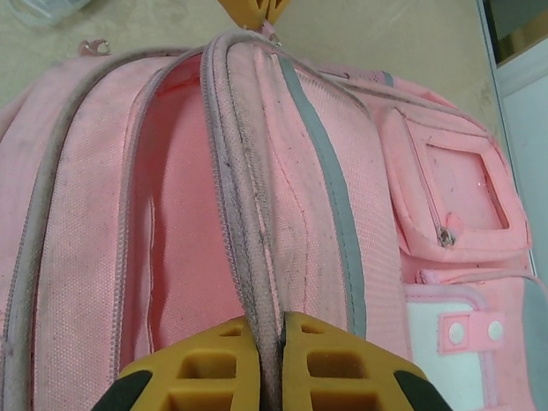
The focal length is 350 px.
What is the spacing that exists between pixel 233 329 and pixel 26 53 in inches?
10.30

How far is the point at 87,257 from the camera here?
0.324ft

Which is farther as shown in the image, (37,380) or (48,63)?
(48,63)

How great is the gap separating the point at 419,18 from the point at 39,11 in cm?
44.1

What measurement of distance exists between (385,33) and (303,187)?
1.299ft

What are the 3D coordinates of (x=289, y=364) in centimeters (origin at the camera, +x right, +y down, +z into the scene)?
(0.3, 3.0, 6.5)

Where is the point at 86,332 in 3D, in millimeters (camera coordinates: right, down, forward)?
(-50, 34, 92)

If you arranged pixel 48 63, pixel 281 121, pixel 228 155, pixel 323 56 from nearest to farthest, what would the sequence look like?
1. pixel 228 155
2. pixel 281 121
3. pixel 48 63
4. pixel 323 56

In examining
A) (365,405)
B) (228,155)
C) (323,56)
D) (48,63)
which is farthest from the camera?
(323,56)

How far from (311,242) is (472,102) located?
45.9 cm

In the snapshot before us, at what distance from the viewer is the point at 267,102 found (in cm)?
10.8

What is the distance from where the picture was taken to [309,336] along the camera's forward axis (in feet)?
0.251

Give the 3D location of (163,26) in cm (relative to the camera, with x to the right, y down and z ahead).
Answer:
(-9.4, -15.3, 29.2)

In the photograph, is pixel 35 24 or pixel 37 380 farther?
pixel 35 24

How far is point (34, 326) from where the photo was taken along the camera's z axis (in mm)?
89

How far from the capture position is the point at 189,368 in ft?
0.223

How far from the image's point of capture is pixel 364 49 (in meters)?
0.398

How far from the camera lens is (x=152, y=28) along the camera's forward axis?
0.286m

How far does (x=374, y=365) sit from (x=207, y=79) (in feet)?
0.249

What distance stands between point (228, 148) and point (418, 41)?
46.2cm

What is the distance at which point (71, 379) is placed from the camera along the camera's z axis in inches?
3.49

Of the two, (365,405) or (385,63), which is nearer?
(365,405)

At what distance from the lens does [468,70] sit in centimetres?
47.7
